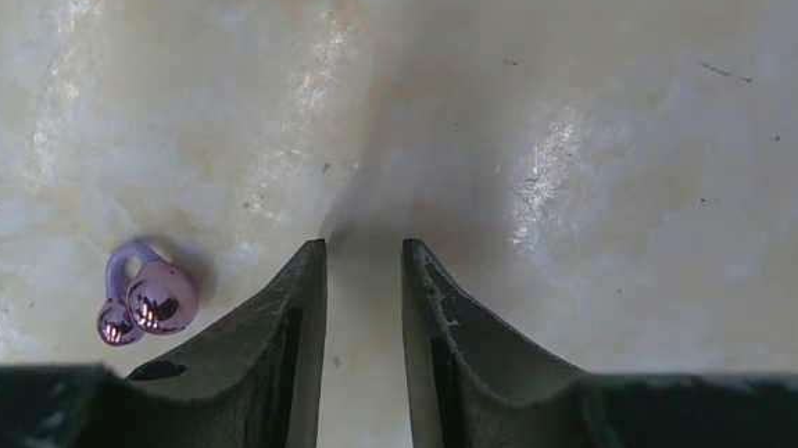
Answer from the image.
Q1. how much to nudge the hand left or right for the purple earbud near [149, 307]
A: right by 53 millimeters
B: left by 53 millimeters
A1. B

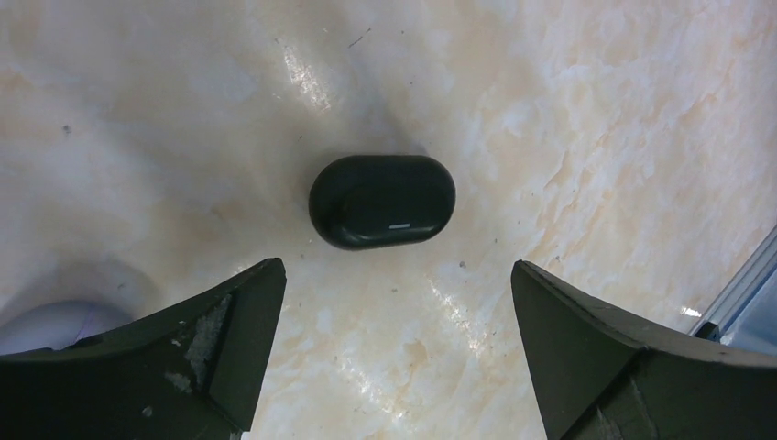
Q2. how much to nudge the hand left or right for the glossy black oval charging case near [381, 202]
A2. Left by 5 millimeters.

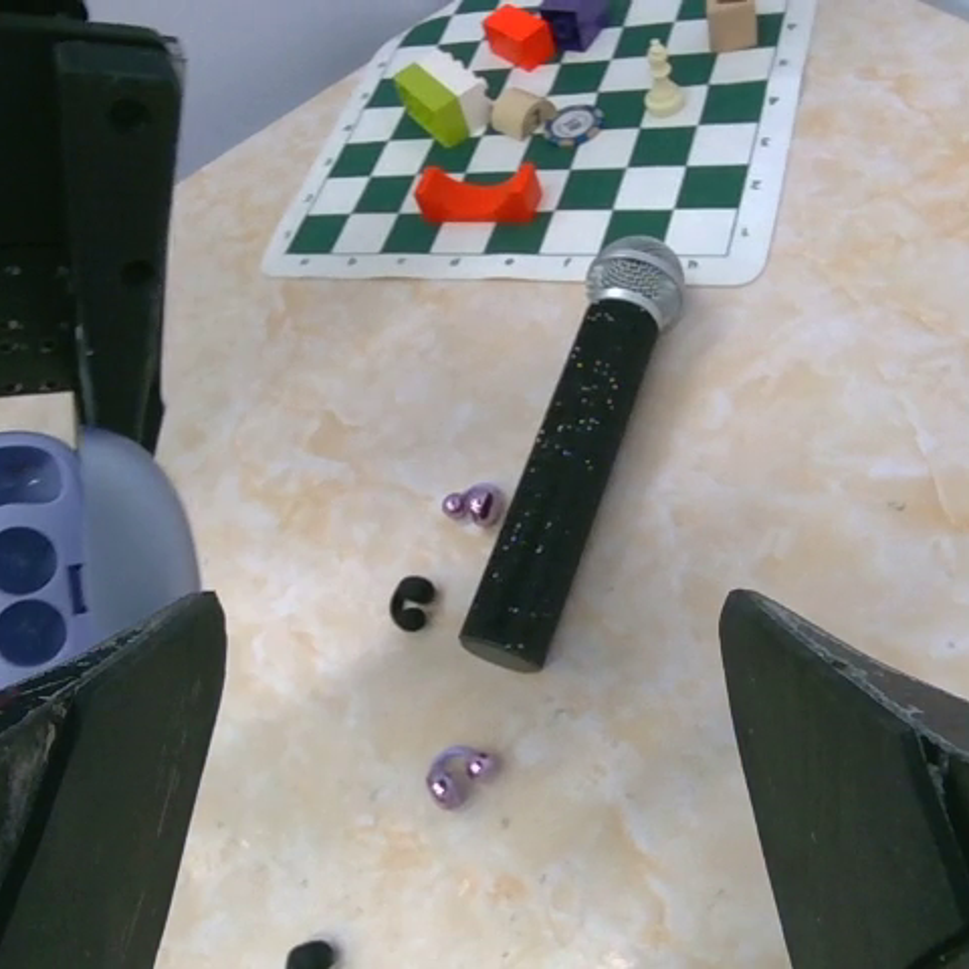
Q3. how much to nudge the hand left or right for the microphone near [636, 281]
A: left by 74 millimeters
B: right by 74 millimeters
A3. B

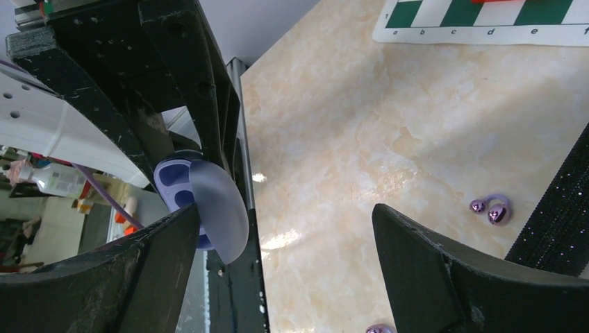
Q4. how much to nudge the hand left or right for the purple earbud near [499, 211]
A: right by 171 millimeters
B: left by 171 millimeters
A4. A

